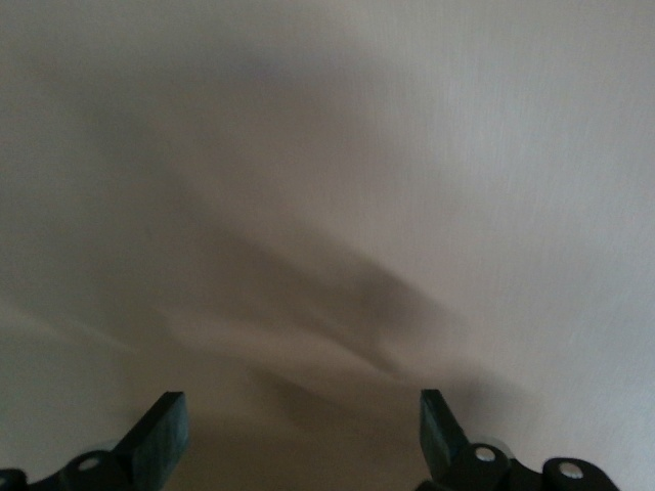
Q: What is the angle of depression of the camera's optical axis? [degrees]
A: 68
